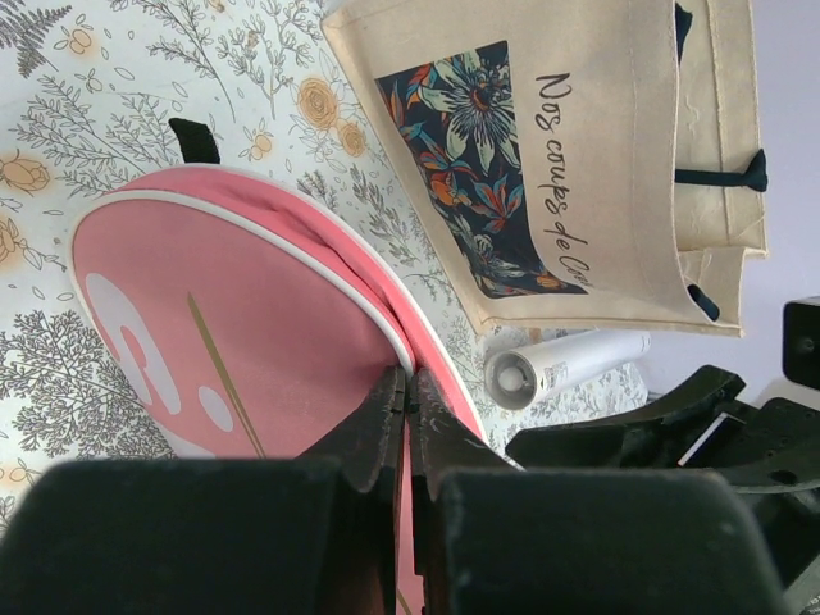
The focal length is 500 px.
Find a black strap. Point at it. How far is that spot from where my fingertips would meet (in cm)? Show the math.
Where the fingertips would meet: pixel (405, 377), depth ≈ 14.9 cm
Black strap: pixel (197, 146), depth ≈ 31.5 cm
Forward = object depth - fingertip depth = 31.5 - 14.9 = 16.6 cm
Right of the fingertips ≈ -13.4 cm
Down from the fingertips ≈ -12.4 cm
Total distance = sqrt(forward^2 + right^2 + down^2) = sqrt(16.6^2 + (-13.4)^2 + (-12.4)^2) = 24.7 cm
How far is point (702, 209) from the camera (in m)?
0.45
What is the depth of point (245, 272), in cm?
15.2
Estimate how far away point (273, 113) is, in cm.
36.4
